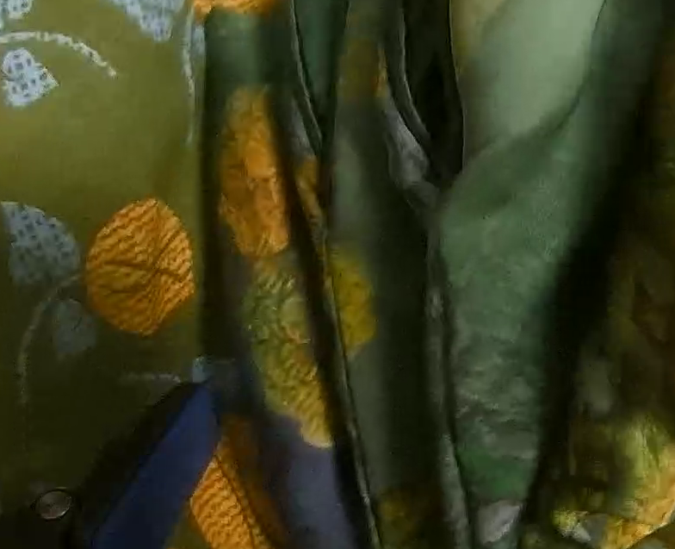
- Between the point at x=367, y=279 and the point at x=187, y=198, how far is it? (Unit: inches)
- Estimated: 1.4 in.
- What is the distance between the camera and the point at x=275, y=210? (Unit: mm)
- Depth: 86 mm.
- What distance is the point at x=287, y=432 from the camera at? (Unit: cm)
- The camera is 8.6 cm from the point at x=287, y=432.
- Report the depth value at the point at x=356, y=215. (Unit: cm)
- About 7.7 cm from the camera.
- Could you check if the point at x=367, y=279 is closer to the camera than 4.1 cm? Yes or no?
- no
